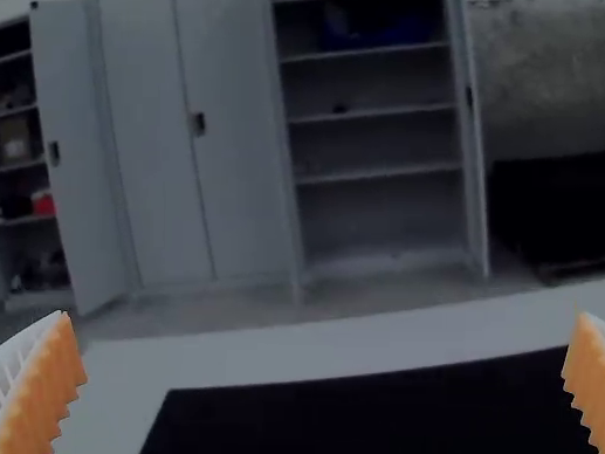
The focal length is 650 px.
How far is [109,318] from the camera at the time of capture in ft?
11.419

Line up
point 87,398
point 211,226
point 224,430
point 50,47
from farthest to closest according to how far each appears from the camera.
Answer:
point 211,226, point 50,47, point 87,398, point 224,430

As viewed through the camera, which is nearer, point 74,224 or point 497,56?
point 74,224

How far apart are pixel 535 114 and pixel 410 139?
886 mm

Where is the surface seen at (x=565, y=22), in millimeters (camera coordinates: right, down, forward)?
(1693, -1329, 3686)

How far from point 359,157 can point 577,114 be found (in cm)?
148.6

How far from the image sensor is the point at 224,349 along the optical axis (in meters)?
1.070

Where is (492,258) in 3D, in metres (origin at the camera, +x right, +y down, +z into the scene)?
(1.103, 0.182, 3.637)

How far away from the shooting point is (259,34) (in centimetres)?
305.8

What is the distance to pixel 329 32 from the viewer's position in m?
3.533

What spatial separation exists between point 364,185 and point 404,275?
2.023 ft

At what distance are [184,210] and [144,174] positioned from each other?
0.310 meters

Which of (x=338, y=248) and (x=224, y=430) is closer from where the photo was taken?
(x=224, y=430)

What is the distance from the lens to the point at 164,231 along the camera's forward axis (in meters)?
3.671

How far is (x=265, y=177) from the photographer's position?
11.559 ft

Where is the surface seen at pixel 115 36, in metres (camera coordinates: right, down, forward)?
(-1.081, -1.083, 3.401)

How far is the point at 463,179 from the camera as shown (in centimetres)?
348.8

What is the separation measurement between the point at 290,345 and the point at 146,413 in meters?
0.289

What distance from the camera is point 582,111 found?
150.43 inches

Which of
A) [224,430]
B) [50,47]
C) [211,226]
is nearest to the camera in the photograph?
[224,430]

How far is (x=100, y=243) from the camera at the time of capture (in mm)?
3521

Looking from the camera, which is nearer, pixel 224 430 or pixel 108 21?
pixel 224 430

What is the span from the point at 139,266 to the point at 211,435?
3.085 metres
